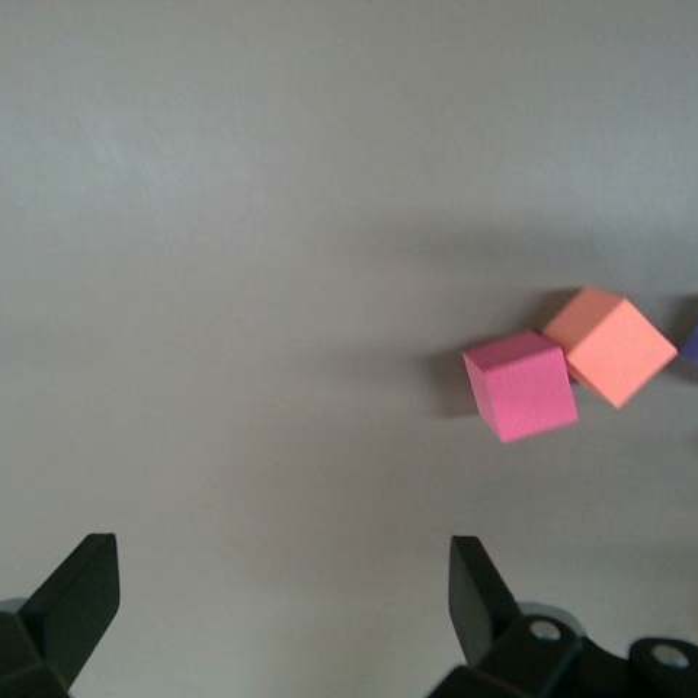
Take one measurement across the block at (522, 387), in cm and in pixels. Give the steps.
Actual size ~ 8.0 cm
Opposite edges: (507, 337), (536, 432)
Size in the image = sqrt((536 - 507)**2 + (432 - 337)**2) = 99 px
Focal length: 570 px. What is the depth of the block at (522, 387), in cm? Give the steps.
Depth = focal length * actual size / size in the image = 570 * 8.0 / 99 = 46.1 cm
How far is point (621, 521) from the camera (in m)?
0.523
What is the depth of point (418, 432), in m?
0.498
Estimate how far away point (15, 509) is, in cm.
51.6
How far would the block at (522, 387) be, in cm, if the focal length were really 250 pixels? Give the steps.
Depth = focal length * actual size / size in the image = 250 * 8.0 / 99 = 20.2 cm
